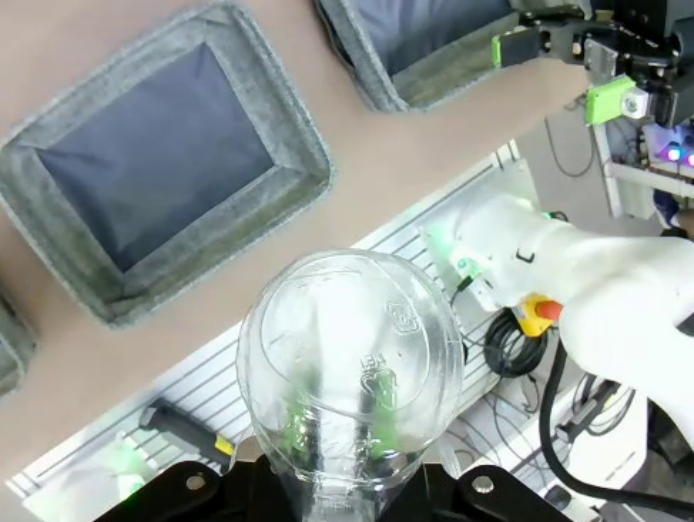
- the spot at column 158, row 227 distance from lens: 52.8cm
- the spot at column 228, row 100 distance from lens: 51.4cm
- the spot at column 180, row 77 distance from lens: 48.6cm
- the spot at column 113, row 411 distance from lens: 72.2cm
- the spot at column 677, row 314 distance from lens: 53.9cm
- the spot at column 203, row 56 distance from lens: 48.7cm
